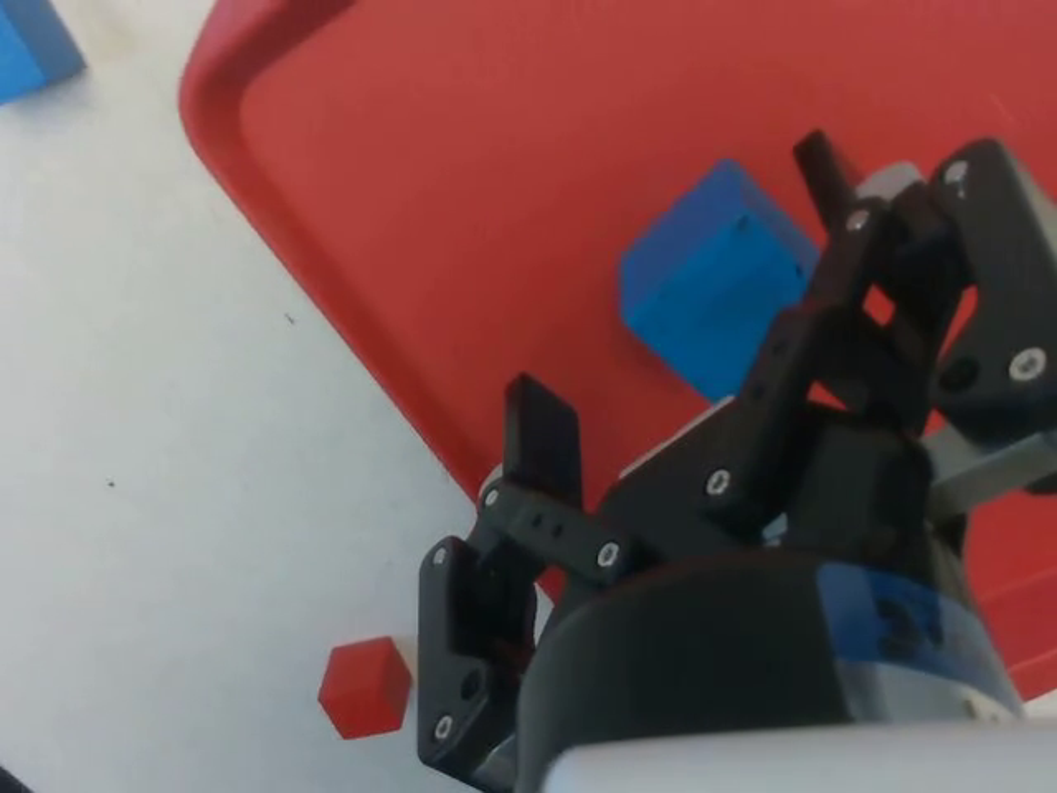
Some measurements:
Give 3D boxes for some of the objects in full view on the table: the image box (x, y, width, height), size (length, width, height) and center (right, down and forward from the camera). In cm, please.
1. red cube: [319, 636, 92, 104], [3.1, 2.9, 3.0], [-7.0, 12.7, 44.3] cm

